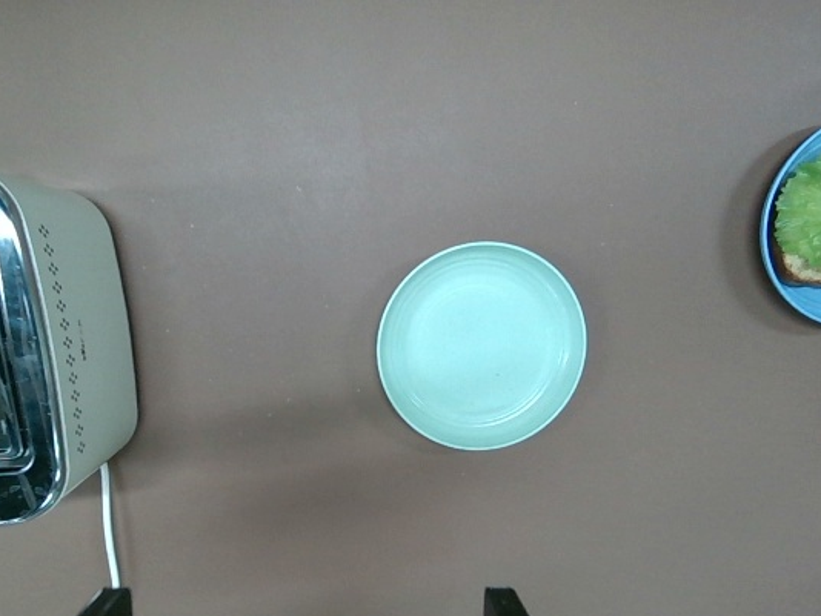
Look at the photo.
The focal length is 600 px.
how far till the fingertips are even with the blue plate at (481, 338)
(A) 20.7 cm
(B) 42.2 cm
(B)
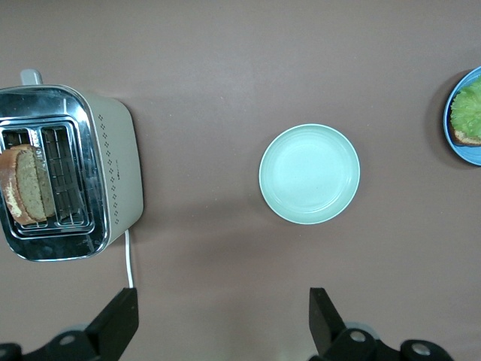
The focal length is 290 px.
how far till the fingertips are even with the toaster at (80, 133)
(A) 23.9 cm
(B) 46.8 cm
(A)
